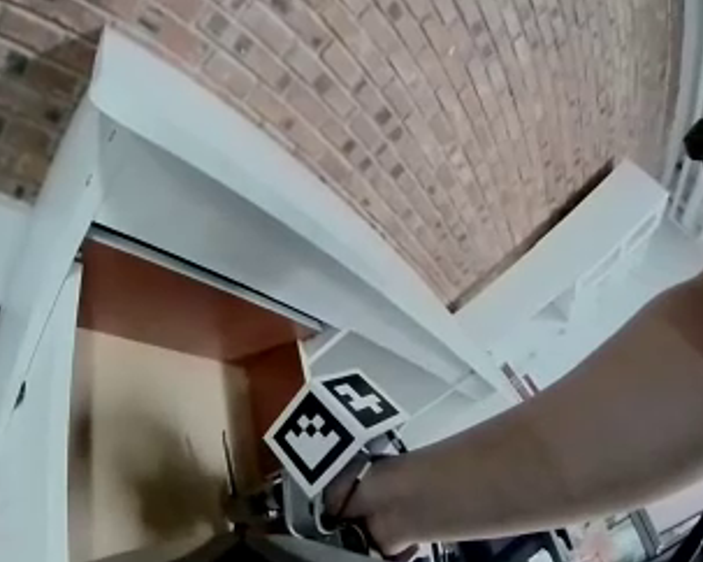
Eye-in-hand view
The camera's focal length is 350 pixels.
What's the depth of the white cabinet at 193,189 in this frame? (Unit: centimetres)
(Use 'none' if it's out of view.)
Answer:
Approximately 21.1 cm
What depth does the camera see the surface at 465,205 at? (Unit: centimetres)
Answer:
Approximately 138.1 cm
